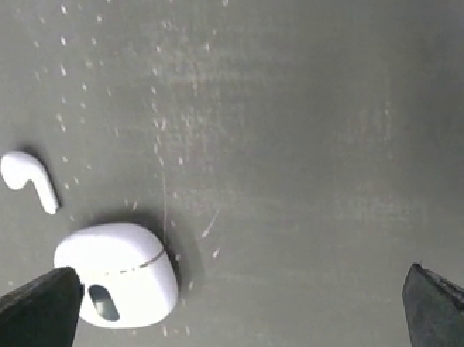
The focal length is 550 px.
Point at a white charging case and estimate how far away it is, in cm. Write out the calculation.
Location: (121, 264)
Endpoints: (95, 227), (144, 326)
Size in pixels = √((144 − 95)² + (326 − 227)²) = 110 px
Actual size ≈ 4.5 cm
Depth = focal length × actual size ÷ size in pixels = 550 × 4.5 ÷ 110 = 22.5 cm
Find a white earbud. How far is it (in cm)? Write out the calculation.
Location: (21, 167)
Endpoints: (2, 159), (55, 194)
Size in pixels = √((55 − 2)² + (194 − 159)²) = 64 px
Actual size ≈ 2.6 cm
Depth = focal length × actual size ÷ size in pixels = 550 × 2.6 ÷ 64 = 22.3 cm
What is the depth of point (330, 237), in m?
0.200
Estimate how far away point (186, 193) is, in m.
0.217
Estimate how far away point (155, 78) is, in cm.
20.2
